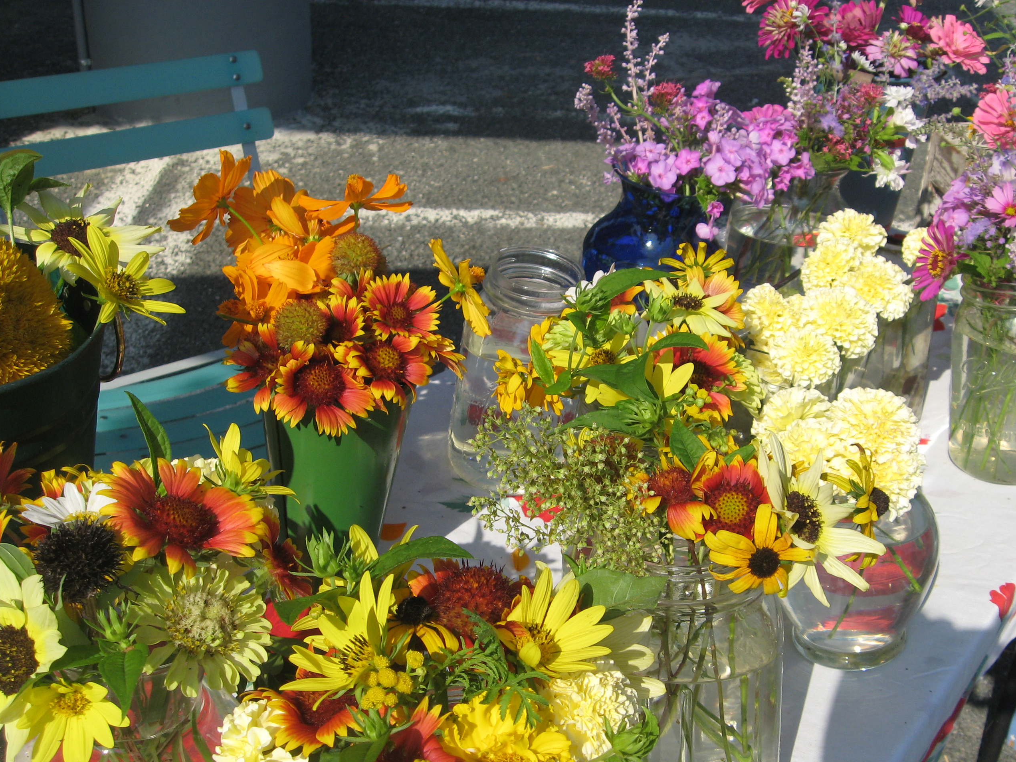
> how wide would u say the sunlit flower arrangement seen at (324, 298) is
Answer in centimetres. Format: JSON
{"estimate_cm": 18.7}
> Tell me the actual length of the empty glass jar seen at (510, 326). Answer in centimetres. Format: JSON
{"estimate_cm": 17.5}
> gripper aperture needed for the cobalt blue vase seen at (640, 229), in centimetres? Format: JSON
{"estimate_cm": 10.3}
> Any idea how wide the empty glass jar seen at (510, 326) is, in centimetres? Format: JSON
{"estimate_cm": 10.1}
